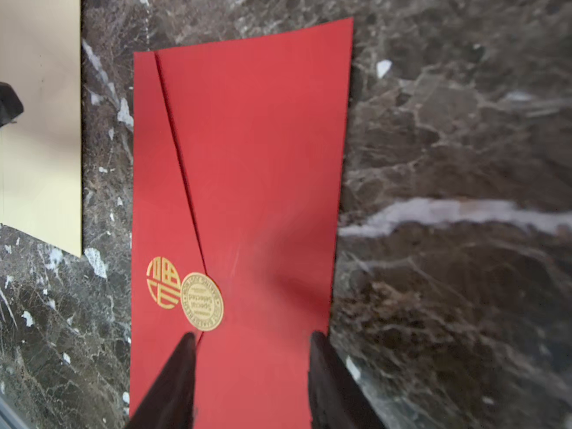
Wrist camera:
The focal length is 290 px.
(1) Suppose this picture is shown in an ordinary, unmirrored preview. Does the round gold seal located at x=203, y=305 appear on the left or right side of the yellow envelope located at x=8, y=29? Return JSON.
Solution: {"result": "right"}
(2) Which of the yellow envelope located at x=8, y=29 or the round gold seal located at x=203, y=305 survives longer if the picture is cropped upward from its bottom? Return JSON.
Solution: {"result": "the yellow envelope"}
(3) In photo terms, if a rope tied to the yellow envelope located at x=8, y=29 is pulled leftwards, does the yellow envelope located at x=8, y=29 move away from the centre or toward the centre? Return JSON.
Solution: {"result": "away from the centre"}
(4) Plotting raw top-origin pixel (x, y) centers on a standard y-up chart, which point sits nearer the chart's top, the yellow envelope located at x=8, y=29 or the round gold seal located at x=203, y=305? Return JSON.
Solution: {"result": "the round gold seal"}
